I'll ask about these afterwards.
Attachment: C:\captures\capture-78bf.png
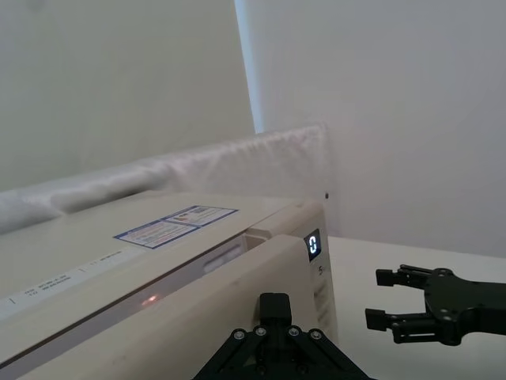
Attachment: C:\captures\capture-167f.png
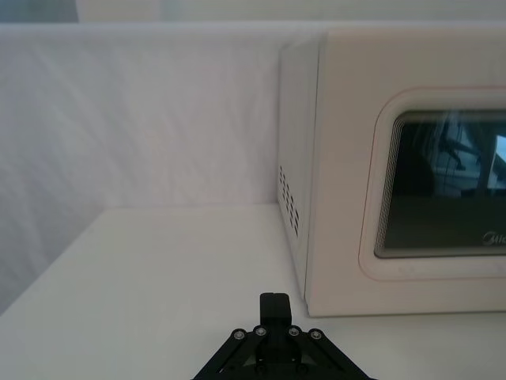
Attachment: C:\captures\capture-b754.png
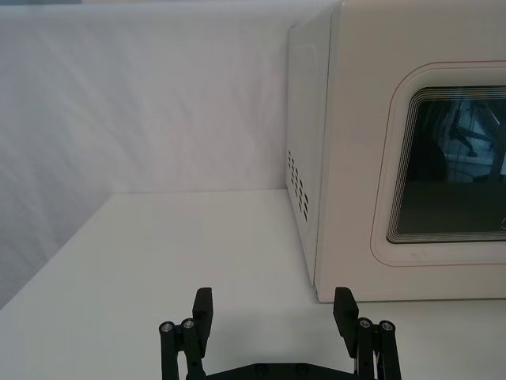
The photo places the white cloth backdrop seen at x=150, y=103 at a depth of 48.4 centimeters.
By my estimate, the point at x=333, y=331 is 26.8 centimeters from the camera.
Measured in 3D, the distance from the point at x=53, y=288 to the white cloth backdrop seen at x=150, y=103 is 29.0 centimeters.
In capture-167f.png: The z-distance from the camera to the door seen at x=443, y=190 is 24.9 centimeters.
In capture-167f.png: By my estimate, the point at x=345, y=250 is 26.0 centimeters from the camera.
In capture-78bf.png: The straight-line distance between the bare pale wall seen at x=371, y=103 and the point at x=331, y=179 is 23.6 centimeters.
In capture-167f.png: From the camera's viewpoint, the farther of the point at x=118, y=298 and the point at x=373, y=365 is the point at x=118, y=298.
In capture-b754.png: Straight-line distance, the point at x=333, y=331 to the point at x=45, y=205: 52.7 centimeters.
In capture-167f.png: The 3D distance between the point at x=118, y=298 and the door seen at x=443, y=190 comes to 32.9 centimeters.
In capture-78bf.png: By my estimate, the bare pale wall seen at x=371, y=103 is 79.0 centimeters from the camera.
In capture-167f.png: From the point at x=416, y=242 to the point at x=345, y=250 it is 6.3 centimeters.
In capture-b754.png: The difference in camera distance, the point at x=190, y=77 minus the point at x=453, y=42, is 27.8 centimeters.
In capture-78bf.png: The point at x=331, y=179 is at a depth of 91.1 centimeters.
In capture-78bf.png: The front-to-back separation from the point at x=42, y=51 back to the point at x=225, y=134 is 35.8 centimeters.
